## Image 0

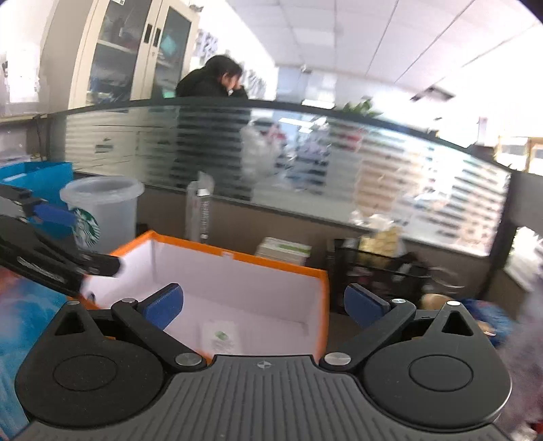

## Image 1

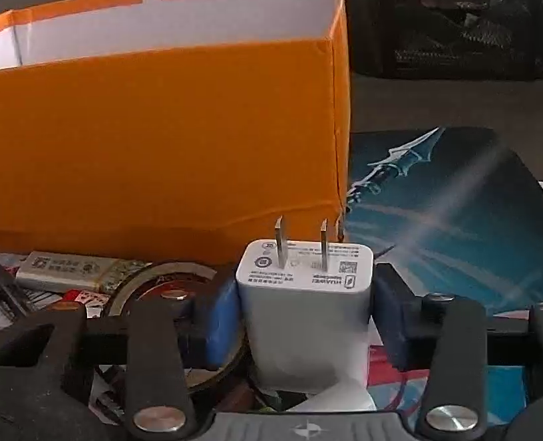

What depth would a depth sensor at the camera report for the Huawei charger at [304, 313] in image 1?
~128 millimetres
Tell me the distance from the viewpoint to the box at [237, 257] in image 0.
~370 millimetres
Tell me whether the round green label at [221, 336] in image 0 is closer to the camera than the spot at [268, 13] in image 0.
yes
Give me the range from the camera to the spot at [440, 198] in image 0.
~415 millimetres
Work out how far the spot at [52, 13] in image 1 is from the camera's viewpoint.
~356 millimetres
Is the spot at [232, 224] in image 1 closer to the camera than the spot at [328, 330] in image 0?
yes
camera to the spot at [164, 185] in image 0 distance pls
~585 millimetres
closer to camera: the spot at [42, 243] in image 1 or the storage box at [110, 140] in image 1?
the storage box at [110, 140] in image 1
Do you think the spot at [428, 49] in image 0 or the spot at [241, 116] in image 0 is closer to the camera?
the spot at [241, 116] in image 0
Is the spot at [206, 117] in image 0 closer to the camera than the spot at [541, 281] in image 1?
no
